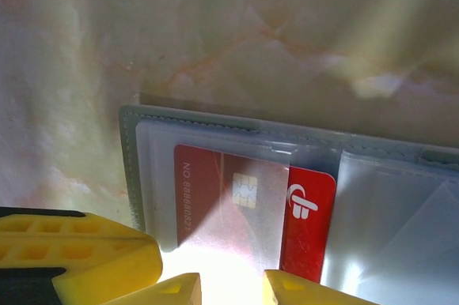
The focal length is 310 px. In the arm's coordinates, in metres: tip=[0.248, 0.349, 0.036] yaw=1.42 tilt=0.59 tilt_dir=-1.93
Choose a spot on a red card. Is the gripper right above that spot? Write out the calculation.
Red card: pixel (224, 208)
Going straight down, the gripper lands at: (254, 261)
Gap right in the picture ≈ -0.011 m
Gap up in the picture ≈ 0.018 m
Picture right, in the arm's axes = (cos(yaw), sin(yaw)) = (cos(1.42), sin(1.42)) = (0.150, 0.989)
Picture up, in the arm's axes = (-sin(yaw), cos(yaw)) = (-0.989, 0.150)
Move = gap right × picture right + gap up × picture up = -0.011 × (0.150, 0.989) + 0.018 × (-0.989, 0.150) = (-0.019, -0.008) m
Target = tip + move = (0.248, 0.349) + (-0.019, -0.008) = (0.229, 0.341) m
Length of the move = √((-0.019)² + (-0.008)²) = 0.021 m
Lined up (within 0.02 m)? 0.021 ≥ 0.02, so no
